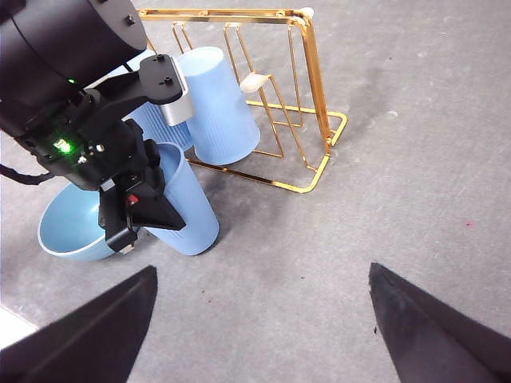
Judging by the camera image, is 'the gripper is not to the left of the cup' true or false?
True
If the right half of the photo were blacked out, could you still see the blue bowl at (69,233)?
Yes
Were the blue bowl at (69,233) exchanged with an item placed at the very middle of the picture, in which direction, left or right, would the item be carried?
Left
